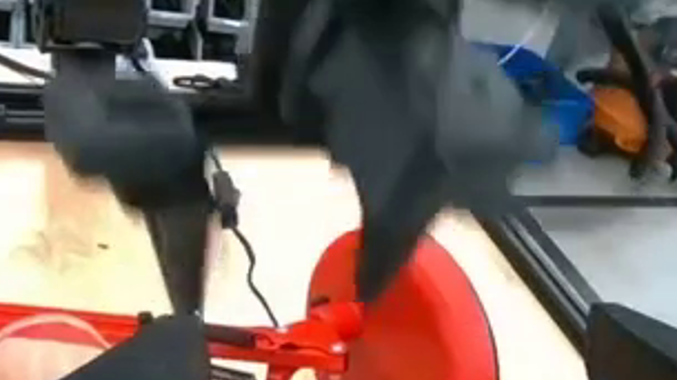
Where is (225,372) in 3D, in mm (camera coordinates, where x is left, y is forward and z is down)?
(62, 387, 100)

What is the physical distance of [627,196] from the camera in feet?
9.59

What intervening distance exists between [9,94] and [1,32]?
6.613ft

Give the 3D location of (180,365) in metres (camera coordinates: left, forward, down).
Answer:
(0.019, 0.086, 0.021)

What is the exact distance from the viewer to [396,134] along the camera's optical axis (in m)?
0.20

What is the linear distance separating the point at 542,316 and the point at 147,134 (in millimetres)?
474

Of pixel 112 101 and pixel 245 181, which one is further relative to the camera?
pixel 245 181

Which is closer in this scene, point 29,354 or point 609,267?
point 29,354

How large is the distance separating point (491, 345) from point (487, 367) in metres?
0.01

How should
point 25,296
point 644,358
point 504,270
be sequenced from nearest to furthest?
point 644,358, point 25,296, point 504,270

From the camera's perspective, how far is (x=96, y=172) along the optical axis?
21.1 cm

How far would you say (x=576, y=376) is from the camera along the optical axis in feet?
1.83

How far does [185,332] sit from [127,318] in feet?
1.10

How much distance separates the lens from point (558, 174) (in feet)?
9.64

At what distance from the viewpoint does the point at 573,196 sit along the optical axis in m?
2.81

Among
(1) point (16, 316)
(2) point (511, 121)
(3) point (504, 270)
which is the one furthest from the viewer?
(3) point (504, 270)

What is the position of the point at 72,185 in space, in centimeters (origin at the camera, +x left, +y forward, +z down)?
(22.8, 60.7, -0.3)

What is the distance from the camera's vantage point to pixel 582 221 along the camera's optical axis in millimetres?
2664

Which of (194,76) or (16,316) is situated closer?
(16,316)

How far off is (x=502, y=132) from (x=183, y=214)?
0.10 meters

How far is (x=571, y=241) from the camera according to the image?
2543 millimetres

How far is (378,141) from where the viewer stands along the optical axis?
21.0 cm

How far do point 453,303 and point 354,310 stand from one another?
0.07 metres
